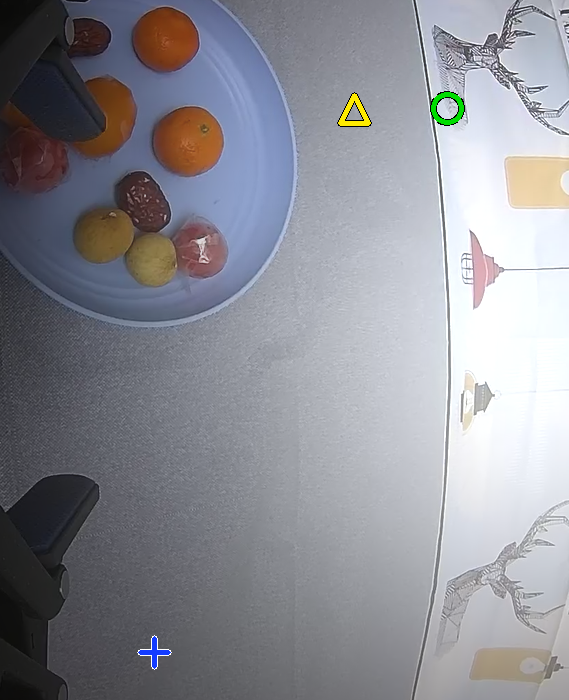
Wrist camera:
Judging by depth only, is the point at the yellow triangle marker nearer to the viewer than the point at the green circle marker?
yep

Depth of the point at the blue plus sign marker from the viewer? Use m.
0.272 m

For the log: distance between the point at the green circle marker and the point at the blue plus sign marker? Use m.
0.550 m

